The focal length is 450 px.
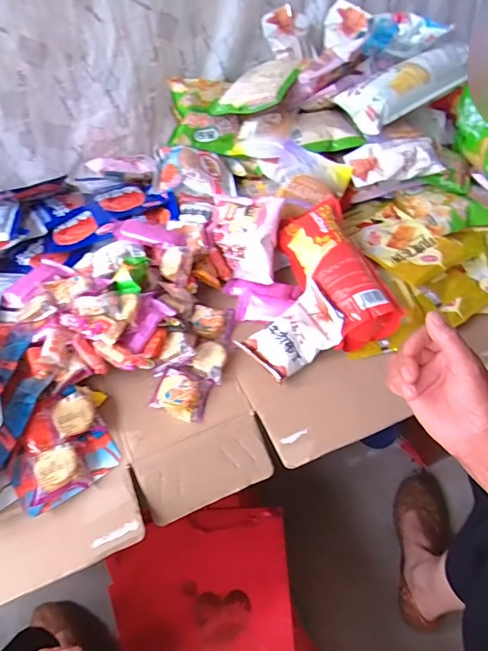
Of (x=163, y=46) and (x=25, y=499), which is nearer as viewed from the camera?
(x=25, y=499)

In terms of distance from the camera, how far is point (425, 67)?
2.163 ft

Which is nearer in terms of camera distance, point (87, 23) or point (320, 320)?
point (320, 320)

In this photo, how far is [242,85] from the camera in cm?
69.7

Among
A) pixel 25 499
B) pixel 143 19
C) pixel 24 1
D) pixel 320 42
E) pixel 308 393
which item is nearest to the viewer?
pixel 25 499

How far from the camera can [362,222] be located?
0.661 m

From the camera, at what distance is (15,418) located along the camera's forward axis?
1.505 feet

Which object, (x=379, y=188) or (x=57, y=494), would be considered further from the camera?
(x=379, y=188)

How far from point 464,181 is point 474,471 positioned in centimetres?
45.0

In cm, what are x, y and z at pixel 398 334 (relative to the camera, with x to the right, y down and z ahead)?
(19.3, 1.1, 55.8)

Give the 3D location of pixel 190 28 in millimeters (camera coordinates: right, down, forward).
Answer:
(-85, -471, 710)

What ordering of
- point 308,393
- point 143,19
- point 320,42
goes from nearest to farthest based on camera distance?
point 308,393
point 143,19
point 320,42

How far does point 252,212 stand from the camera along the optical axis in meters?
0.578

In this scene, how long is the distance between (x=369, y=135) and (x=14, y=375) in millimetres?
580

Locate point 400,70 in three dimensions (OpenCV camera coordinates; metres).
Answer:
(0.226, -0.370, 0.649)

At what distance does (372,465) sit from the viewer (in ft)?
3.065

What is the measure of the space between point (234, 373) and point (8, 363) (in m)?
0.245

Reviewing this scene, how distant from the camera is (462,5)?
2.819 ft

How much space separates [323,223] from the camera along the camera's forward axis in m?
0.563

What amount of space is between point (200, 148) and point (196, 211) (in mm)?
118

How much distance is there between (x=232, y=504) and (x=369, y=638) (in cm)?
31.5

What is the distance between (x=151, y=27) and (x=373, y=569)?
3.162 ft

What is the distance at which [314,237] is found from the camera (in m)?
0.556
